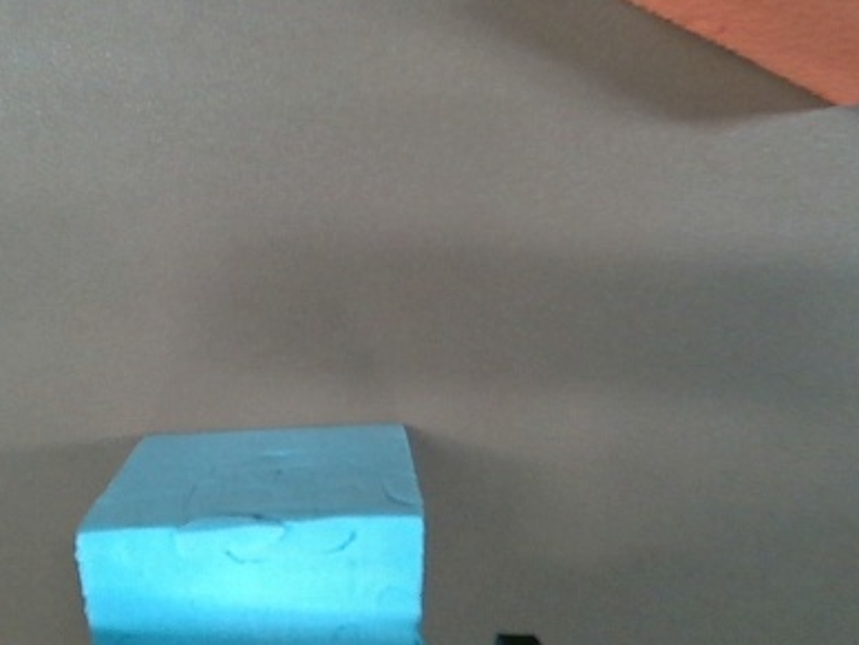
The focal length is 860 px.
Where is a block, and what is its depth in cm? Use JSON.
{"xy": [248, 559], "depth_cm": 14.9}
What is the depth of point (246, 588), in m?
0.150
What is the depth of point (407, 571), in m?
0.148
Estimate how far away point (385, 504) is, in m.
0.154
